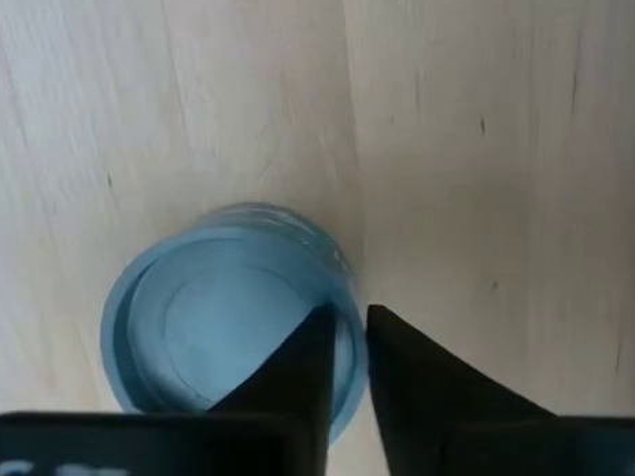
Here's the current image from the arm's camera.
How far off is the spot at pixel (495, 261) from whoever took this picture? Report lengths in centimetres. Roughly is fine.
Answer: The spot at pixel (495, 261) sits about 13 centimetres away.
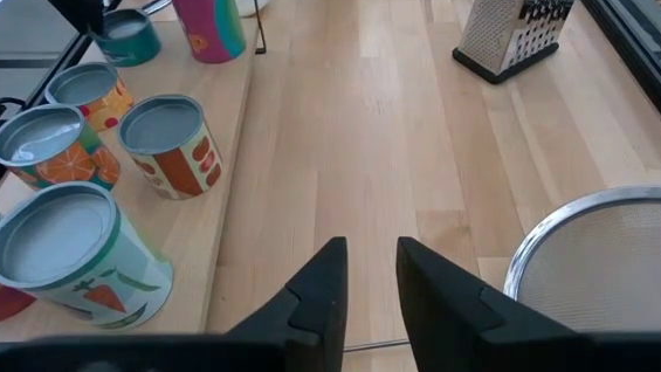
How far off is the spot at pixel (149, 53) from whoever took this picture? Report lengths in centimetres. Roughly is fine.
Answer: The spot at pixel (149, 53) sits about 43 centimetres away.
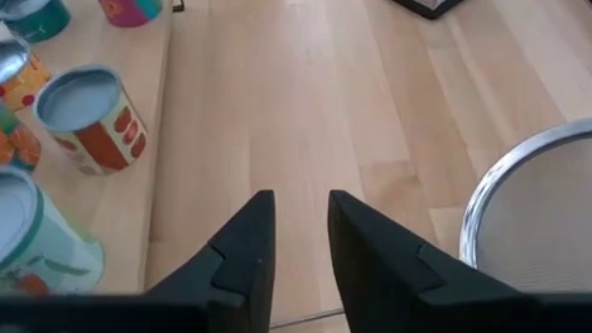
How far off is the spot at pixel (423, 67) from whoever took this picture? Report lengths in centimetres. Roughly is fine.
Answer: The spot at pixel (423, 67) sits about 41 centimetres away.
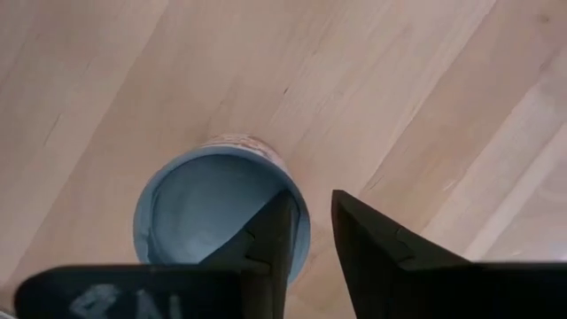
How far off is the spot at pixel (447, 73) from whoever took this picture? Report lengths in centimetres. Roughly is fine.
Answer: The spot at pixel (447, 73) sits about 16 centimetres away.
